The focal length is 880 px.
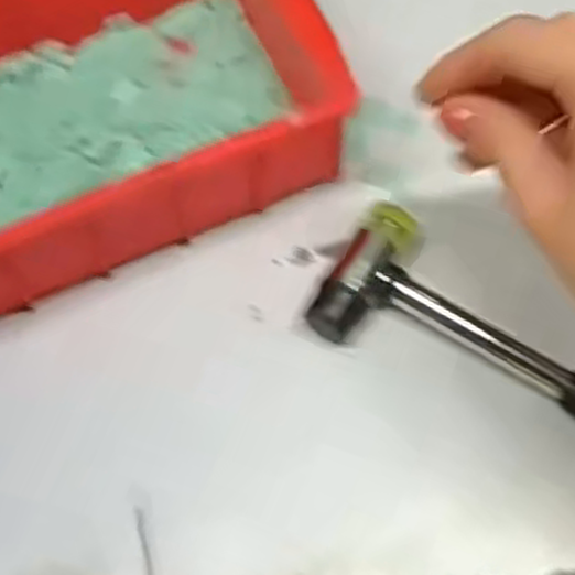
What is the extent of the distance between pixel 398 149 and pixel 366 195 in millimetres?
29

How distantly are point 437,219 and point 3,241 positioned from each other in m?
0.181

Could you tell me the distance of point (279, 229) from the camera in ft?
1.284

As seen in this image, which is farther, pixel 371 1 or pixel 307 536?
pixel 371 1

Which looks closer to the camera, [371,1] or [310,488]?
[310,488]

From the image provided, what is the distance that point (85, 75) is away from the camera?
1.362 feet

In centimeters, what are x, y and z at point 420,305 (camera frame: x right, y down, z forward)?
(5.4, 0.8, 36.2)

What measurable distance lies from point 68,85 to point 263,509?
212mm

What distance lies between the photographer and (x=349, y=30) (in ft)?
1.430

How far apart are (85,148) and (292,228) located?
0.101 metres

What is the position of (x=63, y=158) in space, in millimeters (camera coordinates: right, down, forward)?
(-101, -58, 399)

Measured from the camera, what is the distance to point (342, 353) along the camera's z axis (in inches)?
14.62

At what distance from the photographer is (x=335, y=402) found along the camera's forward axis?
37.5 centimetres

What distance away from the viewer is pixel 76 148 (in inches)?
15.73

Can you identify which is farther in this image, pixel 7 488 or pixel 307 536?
pixel 7 488

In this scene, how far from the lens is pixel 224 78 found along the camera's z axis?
0.410 m

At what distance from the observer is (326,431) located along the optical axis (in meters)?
0.376

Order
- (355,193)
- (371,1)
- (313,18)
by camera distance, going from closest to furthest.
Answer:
(313,18) → (355,193) → (371,1)

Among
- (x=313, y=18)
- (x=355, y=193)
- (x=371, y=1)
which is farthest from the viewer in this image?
(x=371, y=1)

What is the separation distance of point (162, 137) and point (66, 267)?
3.06 inches

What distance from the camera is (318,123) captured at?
35.6cm

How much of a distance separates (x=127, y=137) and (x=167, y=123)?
0.020 metres

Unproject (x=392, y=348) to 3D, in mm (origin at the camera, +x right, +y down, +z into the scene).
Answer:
(44, 26, 372)
